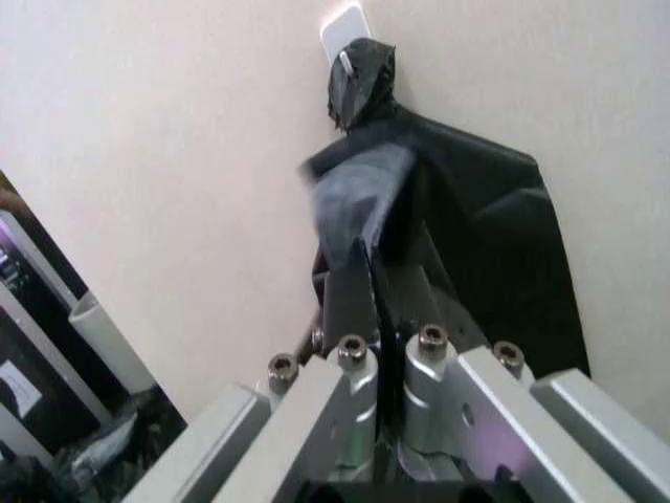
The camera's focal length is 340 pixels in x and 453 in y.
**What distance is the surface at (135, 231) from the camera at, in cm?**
55.5 cm.

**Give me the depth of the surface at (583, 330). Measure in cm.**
42.6 cm.

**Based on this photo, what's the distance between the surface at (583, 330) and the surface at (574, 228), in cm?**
11.3 cm.

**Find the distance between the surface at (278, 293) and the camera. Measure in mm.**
535 mm.

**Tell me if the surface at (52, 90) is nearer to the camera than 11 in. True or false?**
False.

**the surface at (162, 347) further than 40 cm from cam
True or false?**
True.

